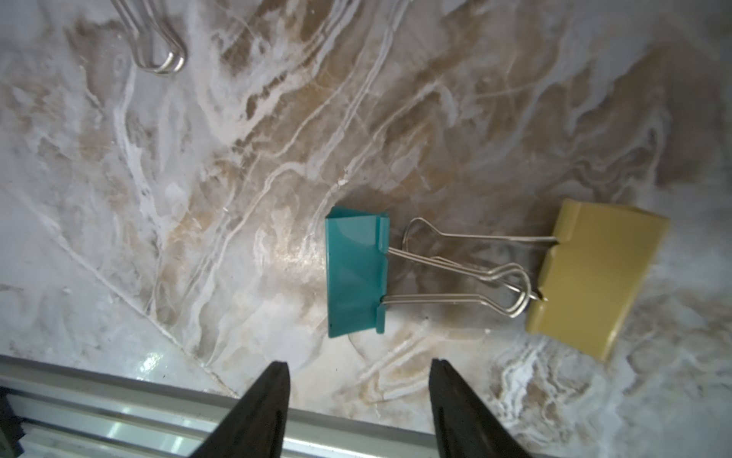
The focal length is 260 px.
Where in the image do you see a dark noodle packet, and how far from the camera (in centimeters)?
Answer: Not visible
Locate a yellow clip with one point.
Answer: (594, 277)
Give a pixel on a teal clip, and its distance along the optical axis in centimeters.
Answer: (354, 273), 10.6 centimetres
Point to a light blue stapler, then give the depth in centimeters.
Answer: Not in view
